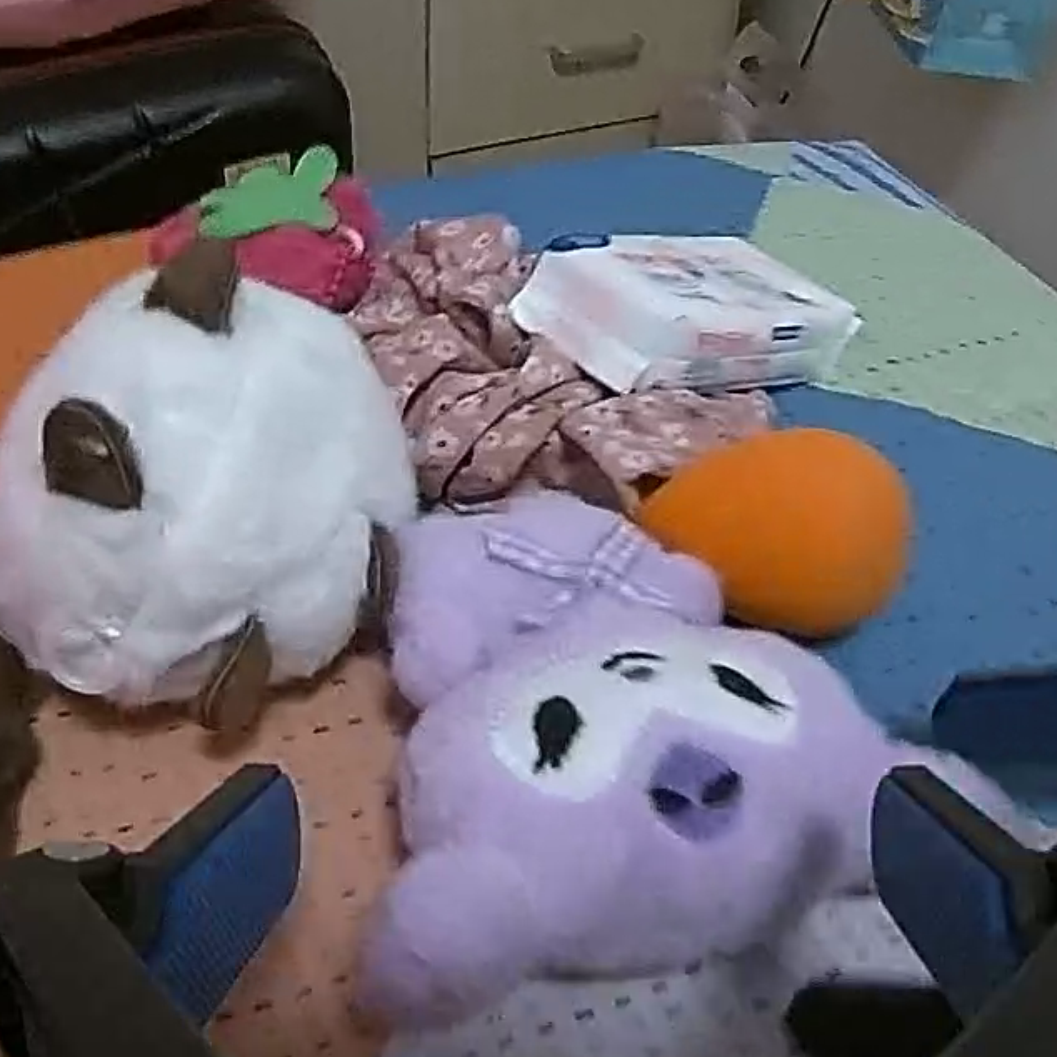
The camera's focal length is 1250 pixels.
Putting the white plush seen at [267, 427] into the spot the orange ball currently occupies means moving it which way in the image, left or right?
Options: left | right
right
Sweeping across the image from its right edge, which of the purple plush seen at [637, 789] or the white plush seen at [267, 427] would the gripper draw level with first?
Options: the white plush | the purple plush
the purple plush
Which side edge of the image is the orange ball not close to, right or left?
Options: right | left
left
If a level laser beam moves upward across the image from its bottom, which of the white plush seen at [267, 427] or the purple plush seen at [637, 789] does it cross first?
Options: the purple plush | the white plush
the purple plush
